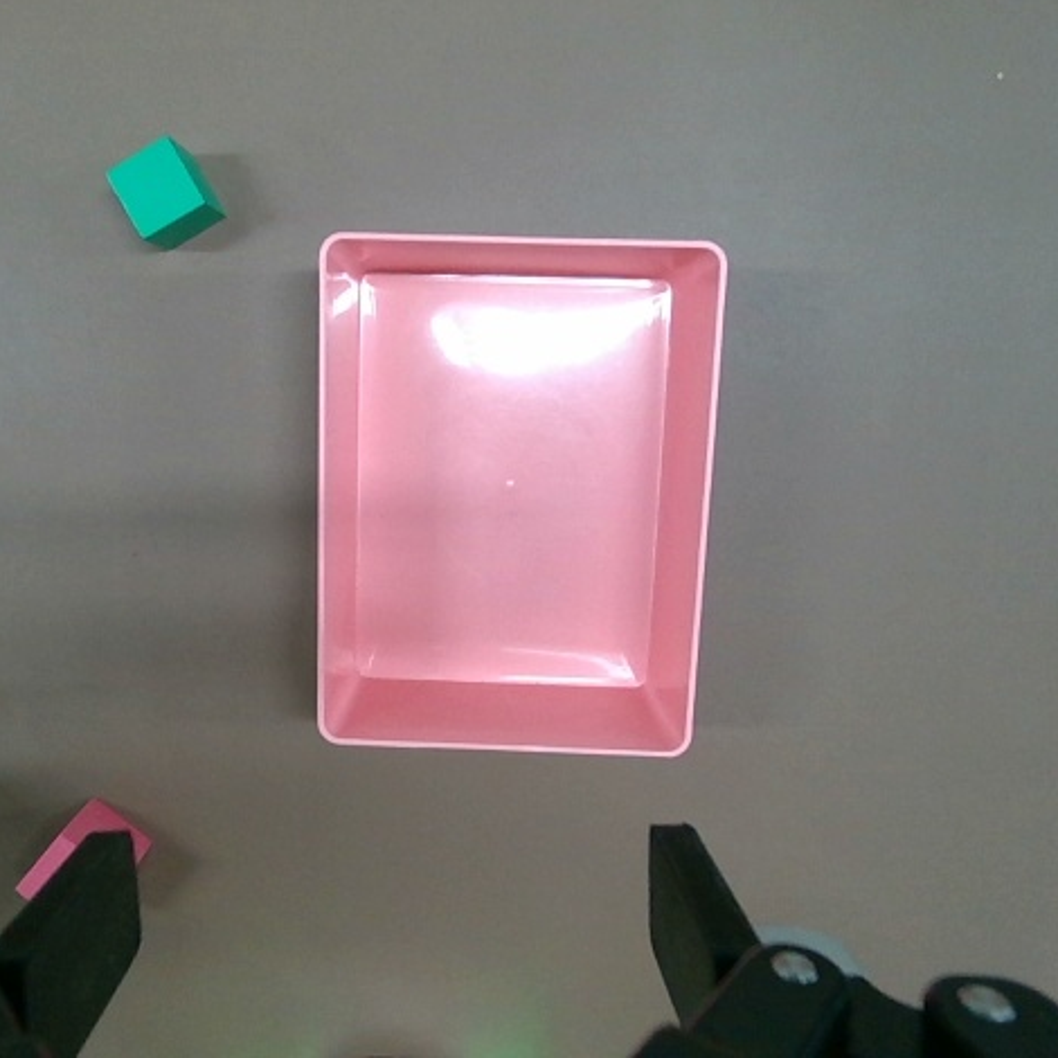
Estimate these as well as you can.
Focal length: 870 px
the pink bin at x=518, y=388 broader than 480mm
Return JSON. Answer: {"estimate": false}
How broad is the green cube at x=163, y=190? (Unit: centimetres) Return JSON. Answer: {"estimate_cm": 5.4}
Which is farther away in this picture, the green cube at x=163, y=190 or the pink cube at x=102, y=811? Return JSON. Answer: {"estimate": "pink cube"}
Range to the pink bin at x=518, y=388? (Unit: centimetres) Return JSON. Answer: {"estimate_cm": 62.0}
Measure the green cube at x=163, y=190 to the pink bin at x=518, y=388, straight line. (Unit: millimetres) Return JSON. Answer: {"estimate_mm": 269}
